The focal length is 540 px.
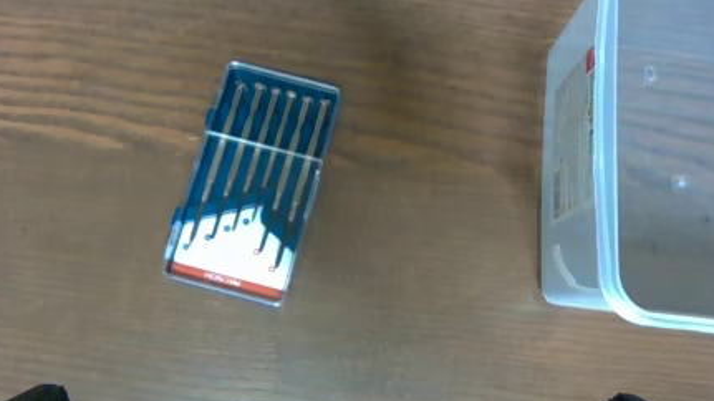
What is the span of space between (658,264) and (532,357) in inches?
3.73

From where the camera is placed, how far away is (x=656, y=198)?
329 mm

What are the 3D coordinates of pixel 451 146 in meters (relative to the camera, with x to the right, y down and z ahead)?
(0.056, -0.032, 0.329)

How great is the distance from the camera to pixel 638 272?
31.8cm

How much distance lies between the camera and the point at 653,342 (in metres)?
0.310

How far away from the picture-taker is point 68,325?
0.955 ft

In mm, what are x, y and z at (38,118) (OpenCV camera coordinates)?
(-191, -49, 317)

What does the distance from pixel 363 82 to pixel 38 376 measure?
25.2 cm

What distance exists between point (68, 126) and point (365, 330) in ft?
0.698

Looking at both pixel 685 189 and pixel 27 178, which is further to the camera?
pixel 685 189

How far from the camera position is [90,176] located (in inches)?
12.24

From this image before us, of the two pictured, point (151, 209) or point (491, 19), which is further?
point (491, 19)

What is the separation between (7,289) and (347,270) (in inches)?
7.58

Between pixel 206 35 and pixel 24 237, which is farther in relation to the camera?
pixel 206 35

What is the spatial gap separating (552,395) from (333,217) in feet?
0.522

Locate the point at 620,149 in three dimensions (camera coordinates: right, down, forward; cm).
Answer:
(16.0, -3.0, 33.4)

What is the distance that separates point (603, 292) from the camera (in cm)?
22.0

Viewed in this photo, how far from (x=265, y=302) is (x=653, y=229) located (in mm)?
233

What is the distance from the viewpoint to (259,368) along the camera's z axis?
293 millimetres

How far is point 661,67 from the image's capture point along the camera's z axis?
348mm

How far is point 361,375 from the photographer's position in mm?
296
